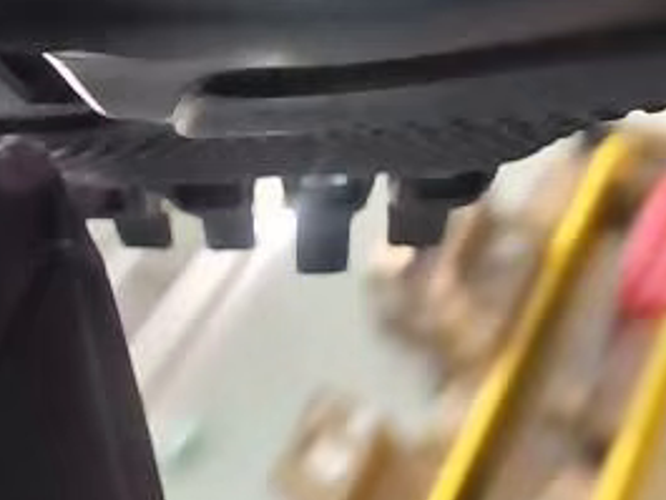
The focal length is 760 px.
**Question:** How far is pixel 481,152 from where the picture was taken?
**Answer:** around 9.4 cm

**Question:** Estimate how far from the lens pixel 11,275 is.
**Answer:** around 5.9 cm

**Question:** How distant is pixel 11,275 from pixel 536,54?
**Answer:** around 4.8 cm

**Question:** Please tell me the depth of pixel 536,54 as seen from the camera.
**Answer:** around 7.0 cm

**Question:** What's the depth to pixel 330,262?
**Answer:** around 13.8 cm

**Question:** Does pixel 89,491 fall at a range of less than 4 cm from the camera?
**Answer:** no

